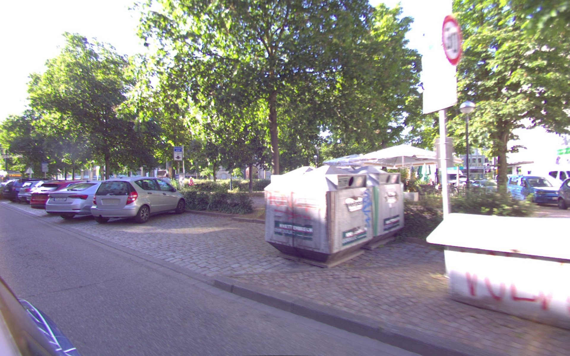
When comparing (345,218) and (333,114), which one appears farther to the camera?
(333,114)

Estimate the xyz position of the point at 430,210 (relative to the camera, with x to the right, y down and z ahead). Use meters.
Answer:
(3.48, 0.76, 6.87)

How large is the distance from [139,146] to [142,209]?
12453 millimetres

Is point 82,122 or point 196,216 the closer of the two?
point 196,216

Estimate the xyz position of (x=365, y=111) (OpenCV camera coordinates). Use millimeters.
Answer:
(2442, -1835, 8548)

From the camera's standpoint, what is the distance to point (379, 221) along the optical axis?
567 cm

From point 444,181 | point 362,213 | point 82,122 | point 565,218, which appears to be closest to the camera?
point 565,218

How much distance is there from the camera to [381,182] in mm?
5847

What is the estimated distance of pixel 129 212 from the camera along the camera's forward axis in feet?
31.5

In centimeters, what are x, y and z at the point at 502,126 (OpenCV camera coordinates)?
(1108, -244, 1478)

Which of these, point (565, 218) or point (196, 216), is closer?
point (565, 218)

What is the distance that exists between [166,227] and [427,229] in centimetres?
762

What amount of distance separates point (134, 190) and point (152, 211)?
1.26 metres

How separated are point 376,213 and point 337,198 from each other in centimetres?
140

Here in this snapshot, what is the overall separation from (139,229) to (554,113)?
17.0m

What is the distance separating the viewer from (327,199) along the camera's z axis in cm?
456

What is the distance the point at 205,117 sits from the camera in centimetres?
927

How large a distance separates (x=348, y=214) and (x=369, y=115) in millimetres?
4877

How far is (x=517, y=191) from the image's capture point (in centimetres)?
521

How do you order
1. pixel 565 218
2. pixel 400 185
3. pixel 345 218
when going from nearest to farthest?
1. pixel 565 218
2. pixel 345 218
3. pixel 400 185

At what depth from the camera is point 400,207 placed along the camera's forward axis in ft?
21.0

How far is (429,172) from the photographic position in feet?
83.5

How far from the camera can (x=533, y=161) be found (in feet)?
114
